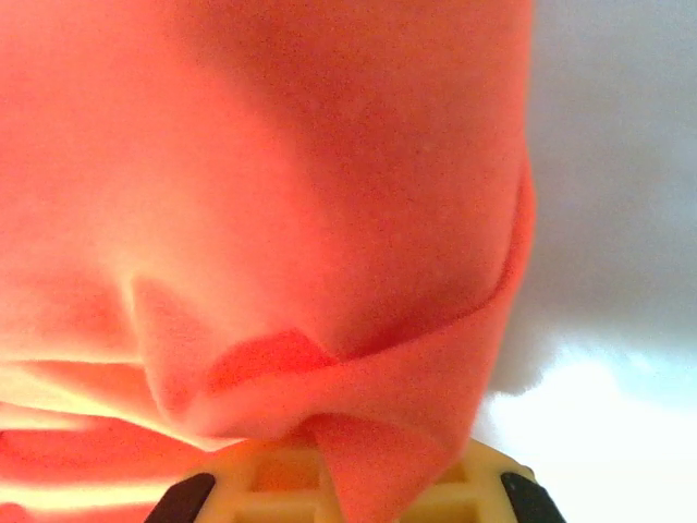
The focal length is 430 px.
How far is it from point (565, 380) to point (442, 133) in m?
0.058

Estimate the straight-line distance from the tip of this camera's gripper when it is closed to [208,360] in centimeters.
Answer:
3.5

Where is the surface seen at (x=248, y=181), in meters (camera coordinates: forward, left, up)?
(0.081, 0.019, 0.016)

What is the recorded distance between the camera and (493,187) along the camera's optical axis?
0.076 metres

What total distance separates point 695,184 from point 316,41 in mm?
67

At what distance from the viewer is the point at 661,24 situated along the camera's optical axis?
0.212ft

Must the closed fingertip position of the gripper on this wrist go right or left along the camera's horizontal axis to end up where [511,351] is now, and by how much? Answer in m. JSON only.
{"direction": "right", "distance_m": 0.034}

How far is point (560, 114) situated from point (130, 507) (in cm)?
14.3

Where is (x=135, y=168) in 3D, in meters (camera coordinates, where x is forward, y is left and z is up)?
(0.086, 0.043, 0.020)

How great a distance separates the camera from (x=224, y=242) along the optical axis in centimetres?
8.6

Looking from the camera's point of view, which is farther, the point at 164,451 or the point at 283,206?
the point at 164,451

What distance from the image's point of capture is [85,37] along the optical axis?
77 mm

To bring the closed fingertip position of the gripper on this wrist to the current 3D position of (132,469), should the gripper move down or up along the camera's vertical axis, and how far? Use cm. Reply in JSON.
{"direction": "down", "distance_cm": 1.9}

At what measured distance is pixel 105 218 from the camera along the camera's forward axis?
9.1cm

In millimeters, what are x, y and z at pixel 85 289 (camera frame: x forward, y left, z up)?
(97, 60, -5)

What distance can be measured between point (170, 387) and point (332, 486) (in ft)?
0.169

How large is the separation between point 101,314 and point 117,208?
0.026 meters

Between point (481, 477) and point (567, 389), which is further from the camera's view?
point (567, 389)

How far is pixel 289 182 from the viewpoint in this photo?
0.079 metres

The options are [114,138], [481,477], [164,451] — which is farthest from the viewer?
[164,451]

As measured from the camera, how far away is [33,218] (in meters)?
0.093

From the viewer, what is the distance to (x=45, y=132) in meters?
0.086

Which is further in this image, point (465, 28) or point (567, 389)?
point (567, 389)

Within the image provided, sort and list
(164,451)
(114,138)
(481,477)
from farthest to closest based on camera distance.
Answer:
(164,451) → (114,138) → (481,477)

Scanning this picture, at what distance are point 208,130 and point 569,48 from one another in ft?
0.210

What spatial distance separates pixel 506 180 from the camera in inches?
3.01

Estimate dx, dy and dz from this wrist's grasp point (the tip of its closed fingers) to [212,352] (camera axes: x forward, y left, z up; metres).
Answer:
(0.000, 0.030, 0.016)
